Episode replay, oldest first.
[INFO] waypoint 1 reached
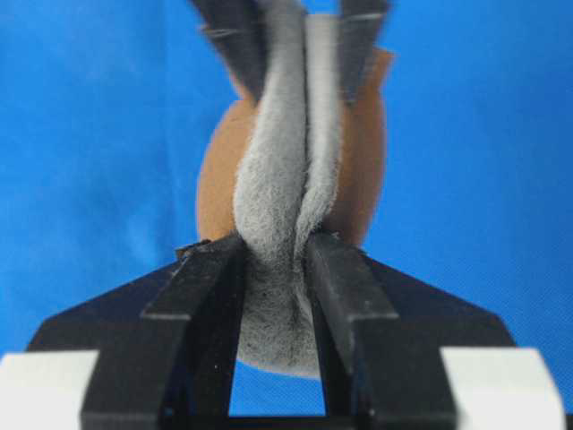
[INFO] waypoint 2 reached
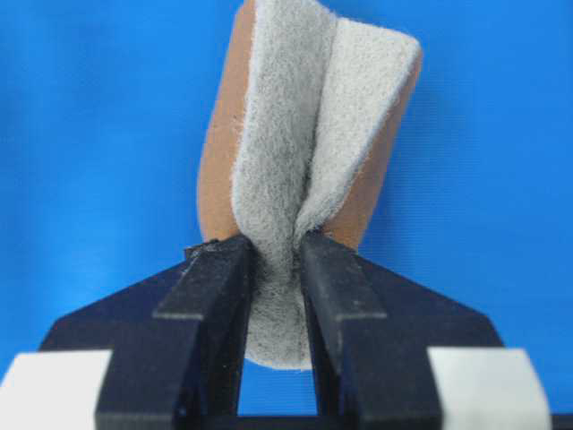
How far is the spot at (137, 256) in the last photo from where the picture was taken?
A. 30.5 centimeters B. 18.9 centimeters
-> B. 18.9 centimeters
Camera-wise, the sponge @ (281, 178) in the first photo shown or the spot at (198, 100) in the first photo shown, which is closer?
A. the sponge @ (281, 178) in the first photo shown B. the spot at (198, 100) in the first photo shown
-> A. the sponge @ (281, 178) in the first photo shown
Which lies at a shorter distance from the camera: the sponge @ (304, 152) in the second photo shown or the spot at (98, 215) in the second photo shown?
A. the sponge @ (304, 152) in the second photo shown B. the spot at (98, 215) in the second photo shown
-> A. the sponge @ (304, 152) in the second photo shown
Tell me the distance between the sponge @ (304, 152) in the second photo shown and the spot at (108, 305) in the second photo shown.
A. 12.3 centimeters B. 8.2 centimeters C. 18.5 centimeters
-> B. 8.2 centimeters
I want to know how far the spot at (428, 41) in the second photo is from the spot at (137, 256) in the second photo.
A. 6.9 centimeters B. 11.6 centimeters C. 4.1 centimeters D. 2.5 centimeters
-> B. 11.6 centimeters
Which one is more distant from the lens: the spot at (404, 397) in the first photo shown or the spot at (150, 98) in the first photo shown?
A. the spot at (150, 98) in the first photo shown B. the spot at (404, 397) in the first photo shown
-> A. the spot at (150, 98) in the first photo shown
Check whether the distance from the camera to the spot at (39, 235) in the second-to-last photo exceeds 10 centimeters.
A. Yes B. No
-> A. Yes
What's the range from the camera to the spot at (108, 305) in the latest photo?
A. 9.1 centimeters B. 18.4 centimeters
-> A. 9.1 centimeters
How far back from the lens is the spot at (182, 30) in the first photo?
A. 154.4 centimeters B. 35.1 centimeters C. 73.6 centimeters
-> B. 35.1 centimeters
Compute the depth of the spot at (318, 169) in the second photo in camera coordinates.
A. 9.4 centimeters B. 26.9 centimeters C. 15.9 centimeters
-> C. 15.9 centimeters
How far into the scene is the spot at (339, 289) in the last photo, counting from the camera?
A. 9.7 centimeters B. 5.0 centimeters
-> A. 9.7 centimeters
